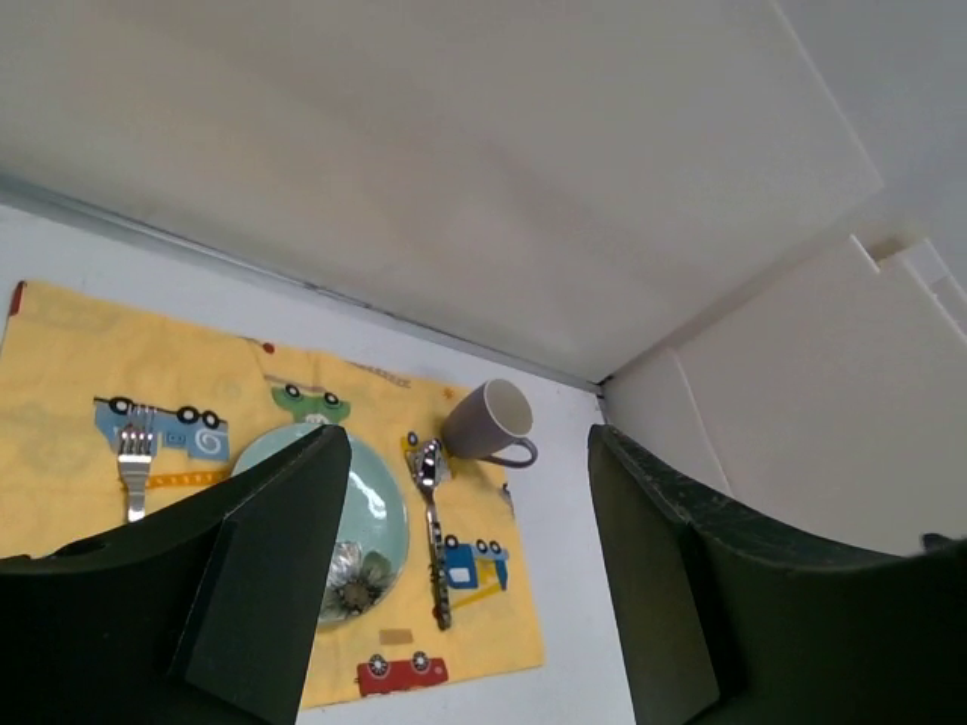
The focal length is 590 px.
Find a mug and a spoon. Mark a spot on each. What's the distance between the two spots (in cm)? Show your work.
Mug: pixel (491, 419), depth ≈ 69.0 cm
Spoon: pixel (428, 461), depth ≈ 71.3 cm
Difference across the image ≈ 9.3 cm
Depth difference = 71.3 - 69.0 = 2.3 cm
Total distance = √(difference across the image² + depth difference²) = √(9.3² + 2.3²) = 9.6 cm
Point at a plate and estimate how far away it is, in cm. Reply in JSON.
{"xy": [373, 529], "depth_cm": 61.6}
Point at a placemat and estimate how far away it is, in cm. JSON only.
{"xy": [82, 358], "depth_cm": 50.8}
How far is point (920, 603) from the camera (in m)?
0.04
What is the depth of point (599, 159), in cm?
66.6
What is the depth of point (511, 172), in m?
0.66
